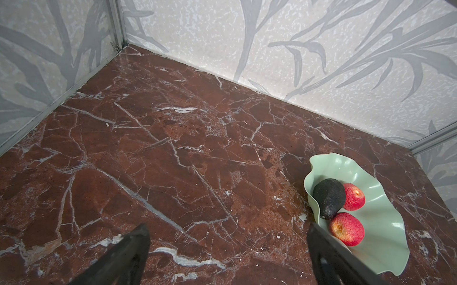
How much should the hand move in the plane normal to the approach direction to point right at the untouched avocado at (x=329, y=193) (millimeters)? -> right: 217 millimeters, down: 154 millimeters
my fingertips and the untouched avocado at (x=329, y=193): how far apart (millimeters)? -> around 329 millimeters
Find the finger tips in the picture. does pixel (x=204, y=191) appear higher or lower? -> higher
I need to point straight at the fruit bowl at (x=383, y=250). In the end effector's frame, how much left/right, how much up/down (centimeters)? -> right: 31 centimeters, down: 23 centimeters
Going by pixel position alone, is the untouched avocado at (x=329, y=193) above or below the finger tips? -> above
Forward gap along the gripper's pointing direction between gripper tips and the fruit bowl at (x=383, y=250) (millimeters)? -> around 127 millimeters
